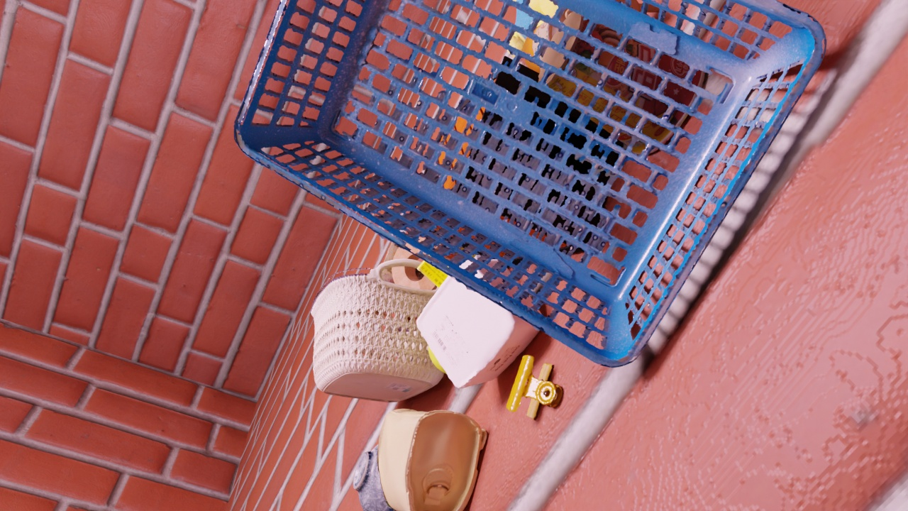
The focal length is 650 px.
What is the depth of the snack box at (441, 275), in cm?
75.3
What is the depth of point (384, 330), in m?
0.812
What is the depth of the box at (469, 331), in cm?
67.3
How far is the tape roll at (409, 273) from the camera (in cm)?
100.6
